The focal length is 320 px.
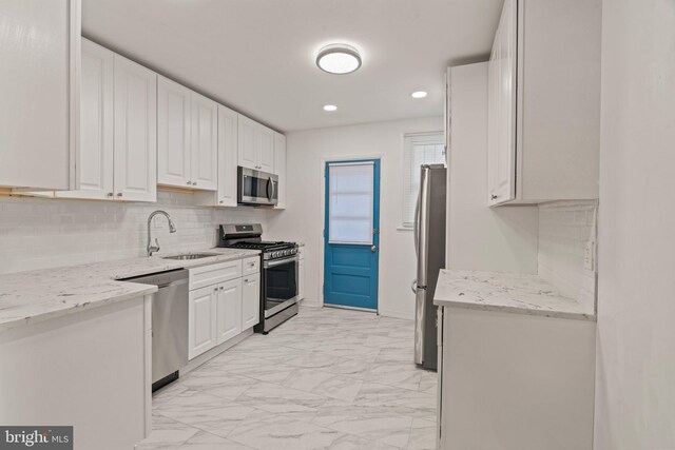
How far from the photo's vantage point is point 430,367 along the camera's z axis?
2.68 metres

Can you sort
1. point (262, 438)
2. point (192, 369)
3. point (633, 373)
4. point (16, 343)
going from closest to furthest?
point (633, 373)
point (16, 343)
point (262, 438)
point (192, 369)

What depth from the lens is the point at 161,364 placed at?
2283mm

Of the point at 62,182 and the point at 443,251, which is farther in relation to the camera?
the point at 443,251

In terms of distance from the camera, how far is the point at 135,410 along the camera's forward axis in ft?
5.35

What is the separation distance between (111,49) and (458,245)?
2965 millimetres

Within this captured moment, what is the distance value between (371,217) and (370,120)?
4.19 ft

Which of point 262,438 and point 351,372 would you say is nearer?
point 262,438

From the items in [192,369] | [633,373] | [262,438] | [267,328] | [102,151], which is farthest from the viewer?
[267,328]

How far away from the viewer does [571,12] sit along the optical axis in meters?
1.31

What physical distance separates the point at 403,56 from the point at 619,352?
228cm

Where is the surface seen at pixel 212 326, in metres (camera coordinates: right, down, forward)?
(-1.11, 0.90, 2.82)

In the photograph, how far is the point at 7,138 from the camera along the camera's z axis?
43.7 inches

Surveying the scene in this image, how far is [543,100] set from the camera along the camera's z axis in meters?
1.36

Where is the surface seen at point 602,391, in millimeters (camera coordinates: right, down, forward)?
(991, 622, 1191)

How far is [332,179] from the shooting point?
454cm

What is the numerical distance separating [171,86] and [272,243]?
2029mm

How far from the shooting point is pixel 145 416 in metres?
1.68

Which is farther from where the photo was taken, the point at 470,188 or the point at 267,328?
the point at 267,328

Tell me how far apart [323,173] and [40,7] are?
3.48m

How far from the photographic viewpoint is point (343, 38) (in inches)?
88.7

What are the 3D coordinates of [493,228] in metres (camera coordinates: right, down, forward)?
(1.11, 0.02, 2.28)

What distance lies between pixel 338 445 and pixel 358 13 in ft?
8.38
